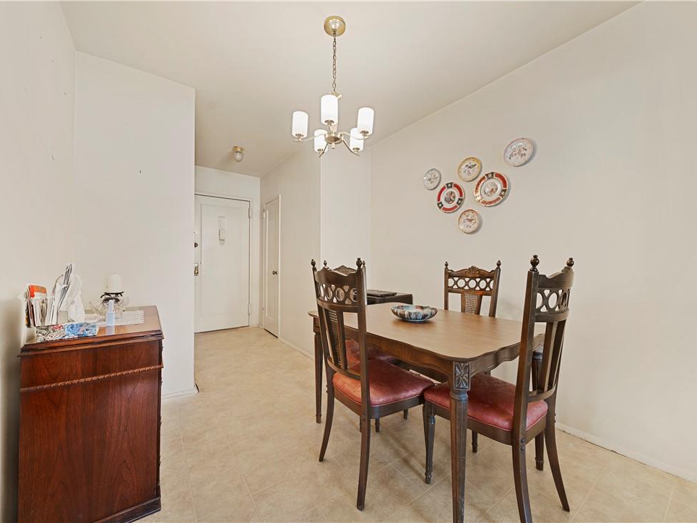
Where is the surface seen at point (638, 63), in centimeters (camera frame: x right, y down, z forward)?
(168, -115, 177)

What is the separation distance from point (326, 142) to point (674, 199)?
6.55 ft

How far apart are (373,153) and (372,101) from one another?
108 cm

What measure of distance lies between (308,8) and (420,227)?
6.72ft

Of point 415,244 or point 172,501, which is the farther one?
point 415,244

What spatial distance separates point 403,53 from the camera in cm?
211

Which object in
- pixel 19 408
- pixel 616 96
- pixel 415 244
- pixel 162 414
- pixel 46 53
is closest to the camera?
pixel 19 408

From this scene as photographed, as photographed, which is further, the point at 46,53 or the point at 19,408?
the point at 46,53

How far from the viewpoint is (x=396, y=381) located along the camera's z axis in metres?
1.56

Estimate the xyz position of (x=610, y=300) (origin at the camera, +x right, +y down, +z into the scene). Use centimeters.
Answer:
(160, 24, 187)

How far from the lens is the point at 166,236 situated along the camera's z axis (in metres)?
2.42

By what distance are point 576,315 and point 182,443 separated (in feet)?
8.73

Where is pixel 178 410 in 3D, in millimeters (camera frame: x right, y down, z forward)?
(-1293, 1133, 2247)

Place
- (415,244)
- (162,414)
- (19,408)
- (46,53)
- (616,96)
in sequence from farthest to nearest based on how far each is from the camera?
(415,244)
(162,414)
(616,96)
(46,53)
(19,408)

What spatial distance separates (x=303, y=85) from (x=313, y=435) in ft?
8.76

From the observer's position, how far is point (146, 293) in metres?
2.35

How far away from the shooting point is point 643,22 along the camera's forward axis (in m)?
1.75

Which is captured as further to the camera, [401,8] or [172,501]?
[401,8]

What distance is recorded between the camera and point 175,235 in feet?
8.07

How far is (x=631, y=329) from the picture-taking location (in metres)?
1.79

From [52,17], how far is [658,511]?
12.9ft

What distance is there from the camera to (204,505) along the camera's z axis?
1.37 m

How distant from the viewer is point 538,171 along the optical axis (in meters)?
2.21
